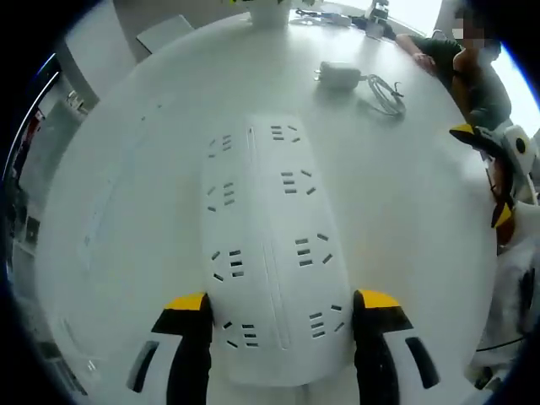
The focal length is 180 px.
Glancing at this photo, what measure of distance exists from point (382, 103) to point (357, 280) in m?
0.233

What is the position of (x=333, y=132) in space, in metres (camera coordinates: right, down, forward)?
(0.058, -0.082, 0.167)

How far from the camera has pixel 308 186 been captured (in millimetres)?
112

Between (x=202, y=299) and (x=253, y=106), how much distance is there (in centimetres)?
20.0

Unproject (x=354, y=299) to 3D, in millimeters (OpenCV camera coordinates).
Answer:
(47, 54, 92)

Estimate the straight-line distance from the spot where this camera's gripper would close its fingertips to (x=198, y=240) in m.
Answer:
0.069

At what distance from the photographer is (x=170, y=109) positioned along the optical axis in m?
0.196

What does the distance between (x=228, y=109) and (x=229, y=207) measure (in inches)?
5.77

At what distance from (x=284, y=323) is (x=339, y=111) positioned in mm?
214

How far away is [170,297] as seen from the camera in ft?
0.392

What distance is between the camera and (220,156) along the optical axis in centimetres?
12.2

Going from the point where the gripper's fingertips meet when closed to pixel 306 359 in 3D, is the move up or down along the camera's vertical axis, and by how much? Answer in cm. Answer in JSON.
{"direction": "down", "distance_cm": 3.7}

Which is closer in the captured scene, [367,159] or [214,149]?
[214,149]

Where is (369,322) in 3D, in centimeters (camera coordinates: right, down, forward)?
(4.5, 5.5, 6.6)

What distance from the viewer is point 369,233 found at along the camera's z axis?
0.133 meters

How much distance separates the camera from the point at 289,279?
91 mm

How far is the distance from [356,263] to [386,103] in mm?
225

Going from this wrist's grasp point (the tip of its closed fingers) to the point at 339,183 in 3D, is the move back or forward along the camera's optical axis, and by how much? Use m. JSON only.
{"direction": "forward", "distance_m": 0.023}

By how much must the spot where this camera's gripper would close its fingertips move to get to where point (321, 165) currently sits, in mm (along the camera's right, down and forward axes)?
(41, -91, 29)

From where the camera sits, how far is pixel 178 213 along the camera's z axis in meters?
0.143

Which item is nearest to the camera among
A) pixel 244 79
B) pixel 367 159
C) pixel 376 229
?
pixel 376 229

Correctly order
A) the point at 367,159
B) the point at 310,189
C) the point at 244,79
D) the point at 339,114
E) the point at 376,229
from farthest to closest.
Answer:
the point at 244,79, the point at 339,114, the point at 367,159, the point at 376,229, the point at 310,189

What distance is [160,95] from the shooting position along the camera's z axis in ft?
0.712

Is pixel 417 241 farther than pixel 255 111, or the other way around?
pixel 255 111

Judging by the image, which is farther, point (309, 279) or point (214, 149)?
point (214, 149)

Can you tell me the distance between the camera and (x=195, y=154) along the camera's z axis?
163 millimetres

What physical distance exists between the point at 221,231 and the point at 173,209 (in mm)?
76
